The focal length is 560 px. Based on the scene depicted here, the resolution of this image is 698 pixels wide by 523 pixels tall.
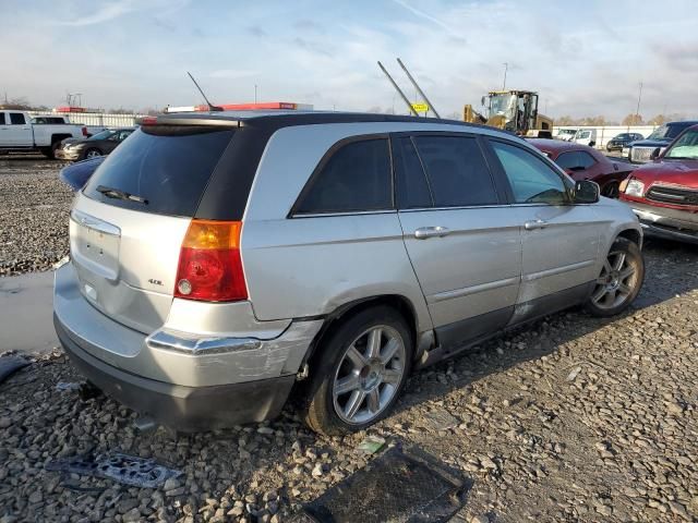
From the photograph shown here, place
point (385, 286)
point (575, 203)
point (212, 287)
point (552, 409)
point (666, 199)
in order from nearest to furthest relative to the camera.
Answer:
point (212, 287) < point (385, 286) < point (552, 409) < point (575, 203) < point (666, 199)

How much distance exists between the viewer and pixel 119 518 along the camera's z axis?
2408 millimetres

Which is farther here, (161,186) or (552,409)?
(552,409)

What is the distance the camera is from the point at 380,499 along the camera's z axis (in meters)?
2.57

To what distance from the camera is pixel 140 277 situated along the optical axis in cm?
254

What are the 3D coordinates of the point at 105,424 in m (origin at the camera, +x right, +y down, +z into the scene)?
(-1.35, 0.90, 3.09)

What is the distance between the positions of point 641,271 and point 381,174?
11.0ft

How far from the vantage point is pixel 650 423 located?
3285 millimetres

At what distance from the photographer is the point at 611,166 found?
10148 millimetres

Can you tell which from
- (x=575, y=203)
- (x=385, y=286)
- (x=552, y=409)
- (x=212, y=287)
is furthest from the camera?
(x=575, y=203)

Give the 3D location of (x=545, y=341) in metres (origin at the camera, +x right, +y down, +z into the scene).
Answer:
(1.58, 0.65, 4.49)

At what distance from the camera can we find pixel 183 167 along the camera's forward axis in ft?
8.72

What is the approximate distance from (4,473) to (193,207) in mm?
1596

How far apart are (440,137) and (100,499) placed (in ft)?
8.75

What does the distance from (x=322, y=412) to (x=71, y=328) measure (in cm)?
137

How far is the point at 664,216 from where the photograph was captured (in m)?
7.10

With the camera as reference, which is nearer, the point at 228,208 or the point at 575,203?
the point at 228,208

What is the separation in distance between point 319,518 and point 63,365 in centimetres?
227

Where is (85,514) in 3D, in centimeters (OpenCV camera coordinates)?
(-114, 110, 242)

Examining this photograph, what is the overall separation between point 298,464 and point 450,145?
2.11m

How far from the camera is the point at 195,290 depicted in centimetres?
240

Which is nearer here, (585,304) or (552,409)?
(552,409)

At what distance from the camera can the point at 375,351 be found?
3.07 m
